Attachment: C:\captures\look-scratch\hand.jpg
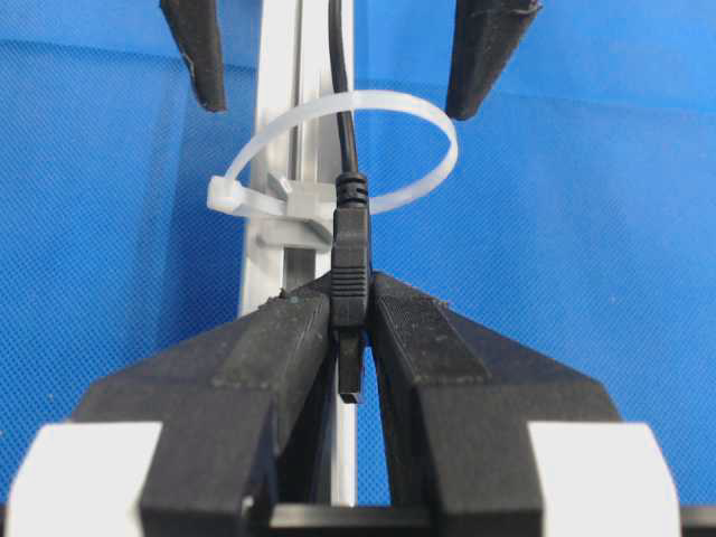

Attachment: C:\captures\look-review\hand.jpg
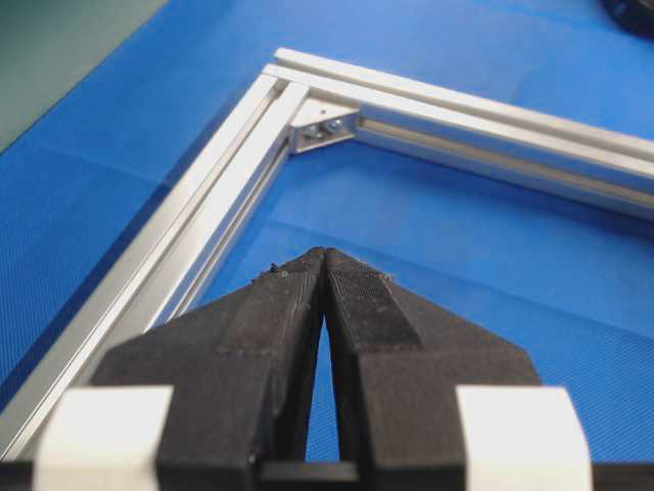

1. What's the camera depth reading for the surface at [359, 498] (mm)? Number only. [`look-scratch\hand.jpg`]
187
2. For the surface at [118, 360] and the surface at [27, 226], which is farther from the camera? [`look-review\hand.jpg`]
surface at [27, 226]
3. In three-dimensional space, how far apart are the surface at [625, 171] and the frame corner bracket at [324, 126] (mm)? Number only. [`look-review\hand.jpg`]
159
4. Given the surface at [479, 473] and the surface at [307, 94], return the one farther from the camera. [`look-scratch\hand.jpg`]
surface at [307, 94]
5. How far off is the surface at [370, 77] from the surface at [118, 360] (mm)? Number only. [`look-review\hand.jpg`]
334
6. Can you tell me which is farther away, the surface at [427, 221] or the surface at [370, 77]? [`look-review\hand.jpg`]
surface at [370, 77]
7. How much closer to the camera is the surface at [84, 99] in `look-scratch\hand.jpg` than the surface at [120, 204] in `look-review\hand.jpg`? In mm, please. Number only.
99
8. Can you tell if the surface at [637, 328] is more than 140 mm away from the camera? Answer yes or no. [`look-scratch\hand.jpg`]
Yes
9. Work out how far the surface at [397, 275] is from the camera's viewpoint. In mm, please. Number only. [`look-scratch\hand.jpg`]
221
